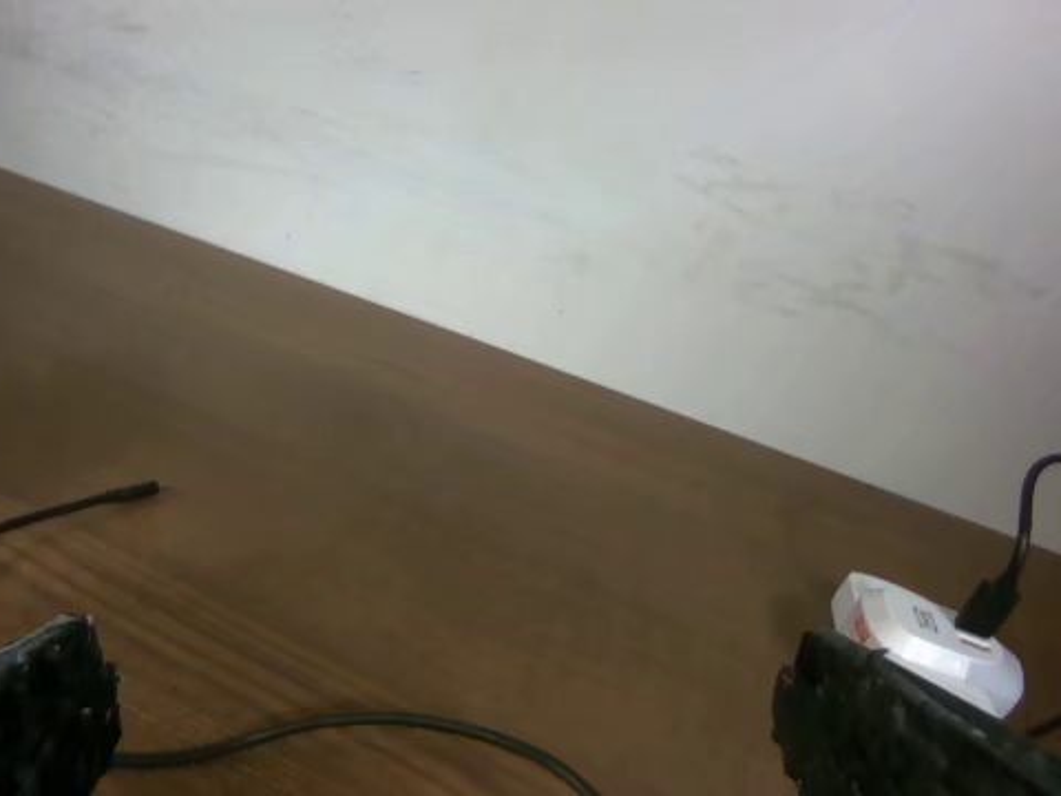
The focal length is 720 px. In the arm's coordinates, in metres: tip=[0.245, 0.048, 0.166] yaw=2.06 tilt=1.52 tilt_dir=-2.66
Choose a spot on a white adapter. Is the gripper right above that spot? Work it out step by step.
White adapter: at (889, 618)
Spot straight below the gripper: below the picture
Offset right in the picture ≈ 0.236 m
Offset up in the picture ≈ 0.182 m
Picture right, in the arm's axes = (cos(yaw), sin(yaw)) = (cos(2.06), sin(2.06)) = (-0.470, 0.883)
Picture up, in the arm's axes = (-sin(yaw), cos(yaw)) = (-0.883, -0.470)
Move = offset right × picture right + offset up × picture up = 0.236 × (-0.470, 0.883) + 0.182 × (-0.883, -0.470) = (-0.272, 0.123) m
New position = tip + move = (0.245, 0.048) + (-0.272, 0.123) = (-0.027, 0.171) m
Distance to move = √((-0.272)² + 0.123²) = 0.299 m
Lined up (within 0.02 m)? 0.299 ≥ 0.02, so no
